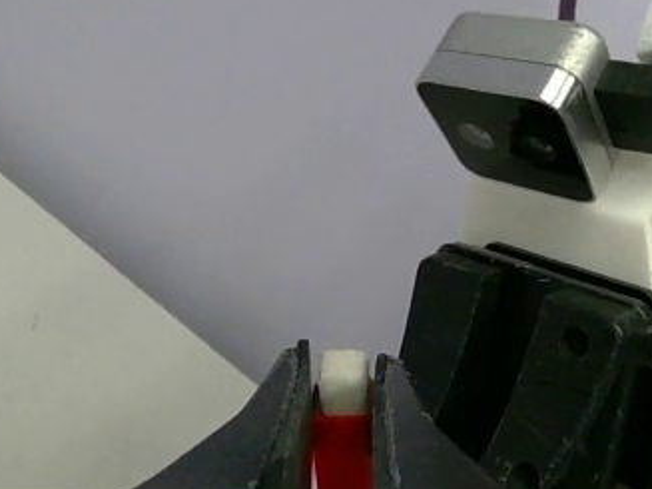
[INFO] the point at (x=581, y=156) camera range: 17.4 cm.
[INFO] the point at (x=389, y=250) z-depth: 70.0 cm.
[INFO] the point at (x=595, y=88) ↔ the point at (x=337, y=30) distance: 50.8 cm.
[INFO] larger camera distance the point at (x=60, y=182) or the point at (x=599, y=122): The point at (x=60, y=182).
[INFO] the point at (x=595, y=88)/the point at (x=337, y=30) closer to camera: The point at (x=595, y=88).
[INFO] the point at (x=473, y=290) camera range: 18.8 cm.
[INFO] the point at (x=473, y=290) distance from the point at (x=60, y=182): 66.2 cm.
